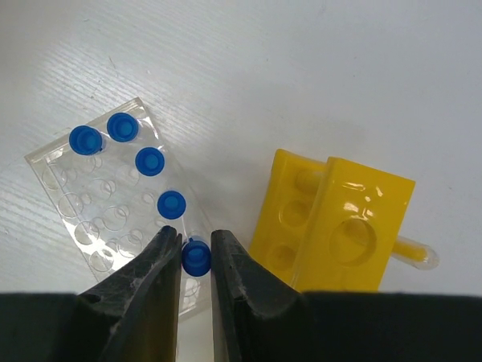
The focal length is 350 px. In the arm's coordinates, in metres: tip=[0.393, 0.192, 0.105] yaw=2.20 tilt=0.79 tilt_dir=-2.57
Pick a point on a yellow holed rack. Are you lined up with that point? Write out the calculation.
Yellow holed rack: pixel (346, 225)
Where the gripper would land if it went straight down: (196, 234)
Gap right in the picture ~ 0.068 m
Gap up in the picture ~ 0.003 m
Picture right, in the arm's axes = (cos(yaw), sin(yaw)) = (cos(2.20), sin(2.20)) = (-0.589, 0.808)
Picture up, in the arm's axes = (-sin(yaw), cos(yaw)) = (-0.808, -0.589)
Move = gap right * picture right + gap up * picture up = 0.068 * (-0.589, 0.808) + 0.003 * (-0.808, -0.589) = (-0.042, 0.053) m
New position = tip + move = (0.393, 0.192) + (-0.042, 0.053) = (0.351, 0.245) m
Distance to move = sqrt((-0.042)**2 + 0.053**2) = 0.068 m
Lined up (within 0.02 m)? 0.068 >= 0.02, so no
